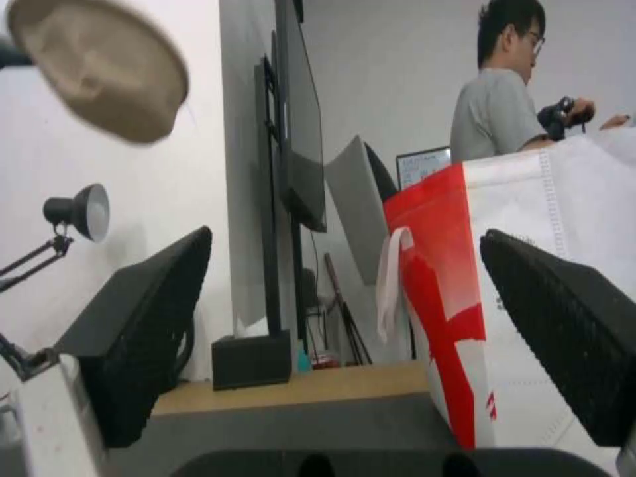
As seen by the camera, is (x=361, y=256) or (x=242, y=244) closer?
(x=242, y=244)

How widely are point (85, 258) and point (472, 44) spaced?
3.239 metres

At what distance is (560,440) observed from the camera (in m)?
0.283

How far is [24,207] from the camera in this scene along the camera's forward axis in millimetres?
1055

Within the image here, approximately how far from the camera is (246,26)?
1.308 meters

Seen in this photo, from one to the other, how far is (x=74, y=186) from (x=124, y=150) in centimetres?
20.1

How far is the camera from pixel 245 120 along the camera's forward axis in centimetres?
121.4

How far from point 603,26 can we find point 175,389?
381.9 centimetres

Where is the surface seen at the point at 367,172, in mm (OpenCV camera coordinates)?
(241, -287, 1779)

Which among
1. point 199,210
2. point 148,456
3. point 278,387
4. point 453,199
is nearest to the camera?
point 453,199

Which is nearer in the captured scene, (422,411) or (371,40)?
(422,411)

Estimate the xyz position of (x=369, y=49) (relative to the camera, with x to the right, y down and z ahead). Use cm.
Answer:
(44.3, -142.4, 311.5)

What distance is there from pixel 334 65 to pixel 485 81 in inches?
90.18

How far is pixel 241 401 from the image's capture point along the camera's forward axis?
0.703 metres

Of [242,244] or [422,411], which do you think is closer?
[422,411]

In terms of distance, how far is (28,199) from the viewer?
3.466 feet

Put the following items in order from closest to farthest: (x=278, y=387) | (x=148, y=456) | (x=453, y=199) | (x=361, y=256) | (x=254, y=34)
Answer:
(x=453, y=199) < (x=148, y=456) < (x=278, y=387) < (x=254, y=34) < (x=361, y=256)

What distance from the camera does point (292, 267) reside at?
161.0 centimetres

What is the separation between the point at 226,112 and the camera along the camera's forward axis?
1.050m

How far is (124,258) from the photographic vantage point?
1014 millimetres

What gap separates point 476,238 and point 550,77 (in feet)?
10.779

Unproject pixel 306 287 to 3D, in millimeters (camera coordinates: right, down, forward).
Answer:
(-112, 217, 1993)

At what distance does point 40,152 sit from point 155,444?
101.5 centimetres
